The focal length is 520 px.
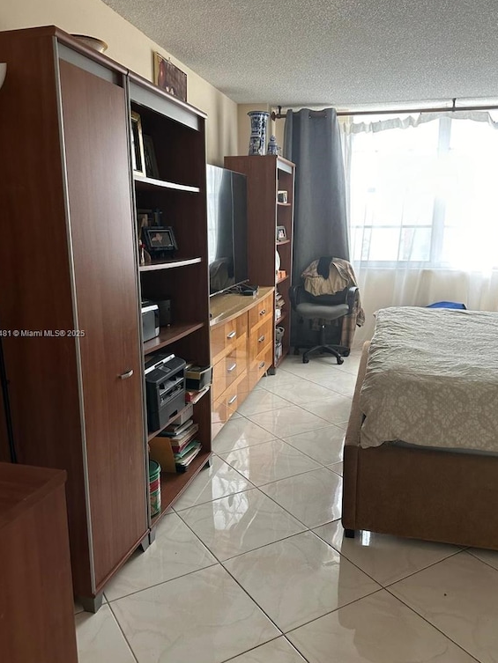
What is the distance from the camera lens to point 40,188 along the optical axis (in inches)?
59.3

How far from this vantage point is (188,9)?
2.61m

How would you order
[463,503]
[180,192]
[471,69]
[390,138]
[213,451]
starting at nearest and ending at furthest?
[463,503] < [180,192] < [213,451] < [471,69] < [390,138]

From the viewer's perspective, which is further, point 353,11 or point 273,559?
point 353,11

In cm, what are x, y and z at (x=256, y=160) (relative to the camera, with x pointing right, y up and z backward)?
(6, 138, -423)

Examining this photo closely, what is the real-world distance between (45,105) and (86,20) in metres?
1.28

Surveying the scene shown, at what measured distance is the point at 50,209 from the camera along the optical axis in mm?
1511

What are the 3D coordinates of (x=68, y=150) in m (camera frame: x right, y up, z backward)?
(-0.52, 0.52, -1.50)

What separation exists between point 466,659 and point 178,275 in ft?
6.35

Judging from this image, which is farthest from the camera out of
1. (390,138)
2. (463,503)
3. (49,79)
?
(390,138)

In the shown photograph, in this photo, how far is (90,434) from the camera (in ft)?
5.58

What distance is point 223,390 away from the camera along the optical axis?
314cm

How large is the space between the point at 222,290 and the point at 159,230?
1.27m

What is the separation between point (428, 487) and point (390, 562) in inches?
13.1

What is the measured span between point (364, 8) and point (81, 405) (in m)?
2.36

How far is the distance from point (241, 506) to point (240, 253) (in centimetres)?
217

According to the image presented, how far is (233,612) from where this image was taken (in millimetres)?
1798

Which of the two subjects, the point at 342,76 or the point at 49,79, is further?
the point at 342,76

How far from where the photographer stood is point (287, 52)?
130 inches

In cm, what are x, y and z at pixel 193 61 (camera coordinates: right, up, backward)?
(-37, 178, -347)

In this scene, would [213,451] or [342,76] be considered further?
[342,76]

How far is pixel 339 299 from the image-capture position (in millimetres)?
5028

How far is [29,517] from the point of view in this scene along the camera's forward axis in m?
1.06
